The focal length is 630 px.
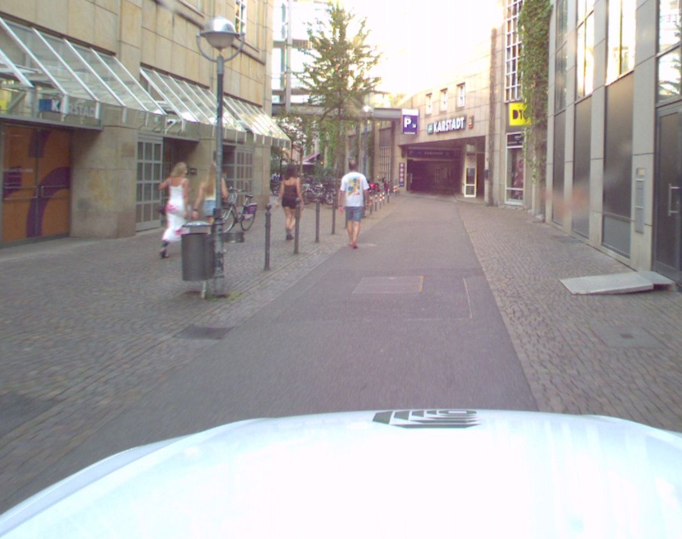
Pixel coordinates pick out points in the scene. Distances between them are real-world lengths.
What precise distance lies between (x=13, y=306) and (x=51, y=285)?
4.27ft

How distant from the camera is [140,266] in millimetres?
10664

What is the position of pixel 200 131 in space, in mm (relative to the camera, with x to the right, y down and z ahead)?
(-3255, -3316, 15311)

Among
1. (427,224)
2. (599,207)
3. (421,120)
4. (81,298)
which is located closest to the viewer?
(81,298)

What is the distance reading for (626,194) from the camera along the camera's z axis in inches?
391

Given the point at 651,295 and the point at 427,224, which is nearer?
the point at 651,295

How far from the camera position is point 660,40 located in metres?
7.87

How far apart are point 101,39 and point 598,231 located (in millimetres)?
10514

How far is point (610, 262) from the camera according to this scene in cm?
1004

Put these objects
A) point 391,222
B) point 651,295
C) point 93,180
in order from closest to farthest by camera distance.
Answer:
1. point 651,295
2. point 93,180
3. point 391,222

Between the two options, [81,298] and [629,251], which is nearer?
[81,298]

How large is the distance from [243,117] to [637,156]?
51.4 feet

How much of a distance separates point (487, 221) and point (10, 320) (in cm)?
1435

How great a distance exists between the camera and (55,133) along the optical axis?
1351 cm

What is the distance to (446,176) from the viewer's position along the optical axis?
4691 cm

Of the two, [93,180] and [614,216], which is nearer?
[614,216]

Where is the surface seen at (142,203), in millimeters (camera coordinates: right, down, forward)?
(-4641, -1663, 15807)

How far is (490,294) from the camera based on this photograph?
25.7 ft

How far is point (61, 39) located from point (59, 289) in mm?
5468

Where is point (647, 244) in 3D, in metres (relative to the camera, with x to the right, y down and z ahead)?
(4.37, -0.34, 8.59)

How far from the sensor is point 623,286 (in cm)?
772

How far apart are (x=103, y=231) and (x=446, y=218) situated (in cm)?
1098

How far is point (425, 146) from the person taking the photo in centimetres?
4199
